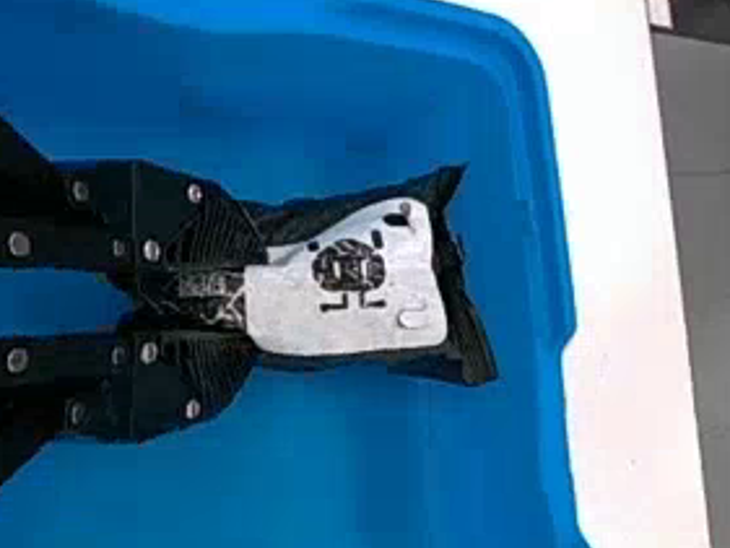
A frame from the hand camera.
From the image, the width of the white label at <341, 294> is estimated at 4 centimeters.
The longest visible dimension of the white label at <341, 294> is 6 centimeters.
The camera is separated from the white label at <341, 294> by 19 centimeters.
